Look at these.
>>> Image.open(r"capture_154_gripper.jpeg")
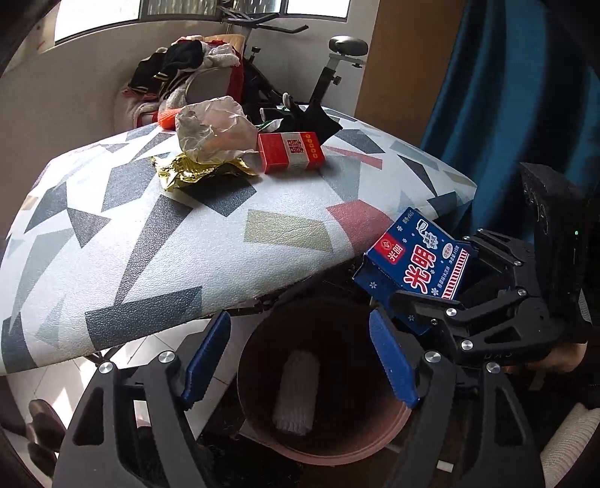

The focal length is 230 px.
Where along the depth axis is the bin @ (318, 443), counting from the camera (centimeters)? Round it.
27cm

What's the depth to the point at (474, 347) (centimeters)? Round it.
9cm

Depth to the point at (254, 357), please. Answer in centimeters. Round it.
30cm

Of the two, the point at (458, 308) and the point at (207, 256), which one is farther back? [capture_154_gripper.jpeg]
The point at (207, 256)

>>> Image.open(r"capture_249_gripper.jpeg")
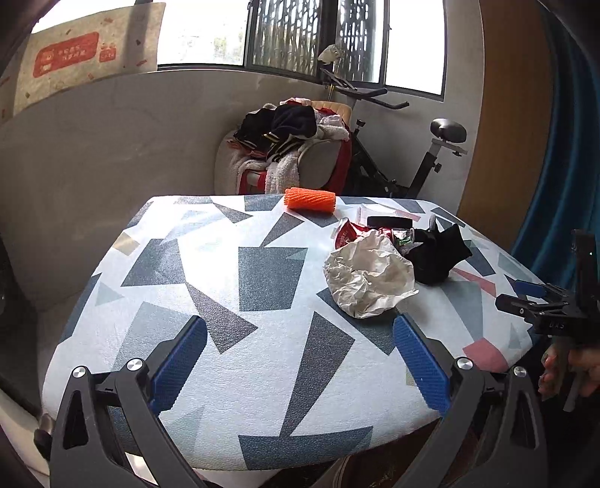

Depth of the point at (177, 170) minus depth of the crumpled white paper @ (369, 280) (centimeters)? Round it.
73cm

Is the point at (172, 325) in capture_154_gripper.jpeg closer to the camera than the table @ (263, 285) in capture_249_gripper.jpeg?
Yes

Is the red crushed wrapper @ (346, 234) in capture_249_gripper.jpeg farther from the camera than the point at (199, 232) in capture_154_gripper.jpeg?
Yes

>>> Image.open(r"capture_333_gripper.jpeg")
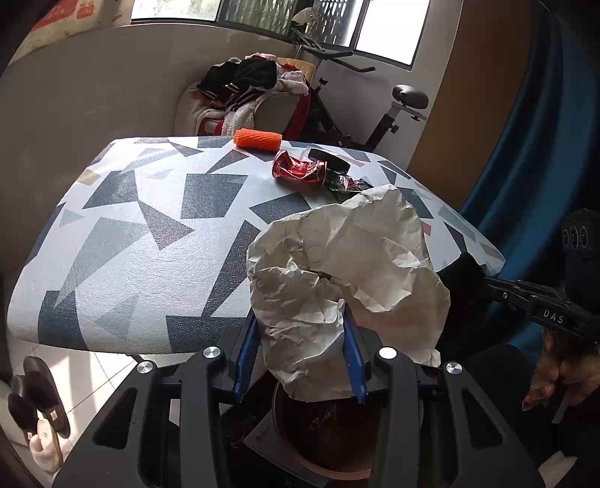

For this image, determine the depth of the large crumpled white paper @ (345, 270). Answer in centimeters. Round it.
12cm

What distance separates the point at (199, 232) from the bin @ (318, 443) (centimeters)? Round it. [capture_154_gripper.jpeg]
35cm

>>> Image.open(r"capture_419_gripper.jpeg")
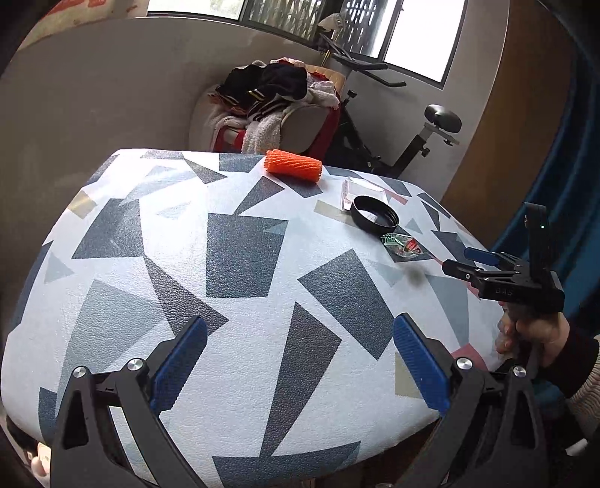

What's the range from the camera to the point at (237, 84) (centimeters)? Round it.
80cm

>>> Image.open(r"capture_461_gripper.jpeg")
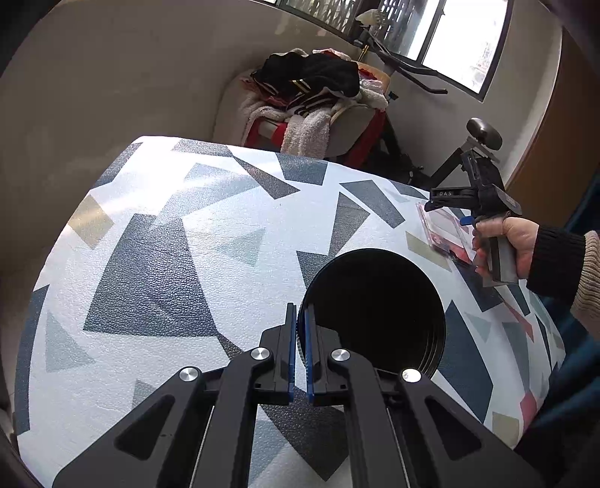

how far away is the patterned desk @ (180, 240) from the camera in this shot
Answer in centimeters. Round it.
20cm

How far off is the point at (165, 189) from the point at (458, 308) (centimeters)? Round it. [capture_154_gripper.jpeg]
30cm

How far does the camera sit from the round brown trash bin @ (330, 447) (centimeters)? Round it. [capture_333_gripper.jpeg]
35cm

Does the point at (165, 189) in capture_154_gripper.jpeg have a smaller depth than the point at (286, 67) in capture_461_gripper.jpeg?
Yes

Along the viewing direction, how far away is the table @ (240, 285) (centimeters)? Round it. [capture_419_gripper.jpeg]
24cm

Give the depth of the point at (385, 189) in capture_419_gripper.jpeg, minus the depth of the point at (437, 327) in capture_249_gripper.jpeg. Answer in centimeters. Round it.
31cm

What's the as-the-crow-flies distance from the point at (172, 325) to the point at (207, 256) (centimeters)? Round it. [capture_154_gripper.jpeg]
7cm

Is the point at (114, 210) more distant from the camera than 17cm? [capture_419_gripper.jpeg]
Yes

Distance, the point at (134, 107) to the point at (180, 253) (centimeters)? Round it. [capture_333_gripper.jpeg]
111cm

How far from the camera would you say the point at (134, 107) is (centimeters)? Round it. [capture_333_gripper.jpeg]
76cm

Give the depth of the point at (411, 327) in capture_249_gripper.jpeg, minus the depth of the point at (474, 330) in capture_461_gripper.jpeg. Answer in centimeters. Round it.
-13cm

